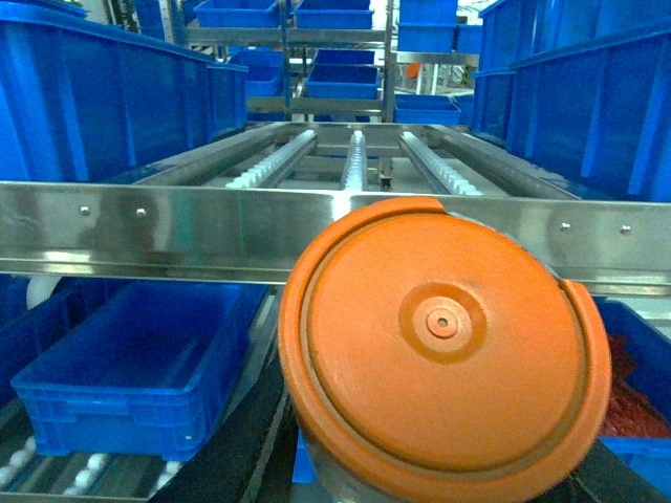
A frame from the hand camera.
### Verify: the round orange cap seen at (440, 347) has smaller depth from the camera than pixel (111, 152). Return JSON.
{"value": true}

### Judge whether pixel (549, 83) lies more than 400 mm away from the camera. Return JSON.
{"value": true}

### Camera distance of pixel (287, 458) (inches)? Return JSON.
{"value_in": 3}

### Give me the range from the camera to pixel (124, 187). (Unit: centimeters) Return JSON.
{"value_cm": 39}

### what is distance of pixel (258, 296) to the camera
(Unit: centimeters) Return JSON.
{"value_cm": 124}

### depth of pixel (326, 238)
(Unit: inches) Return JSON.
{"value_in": 3}

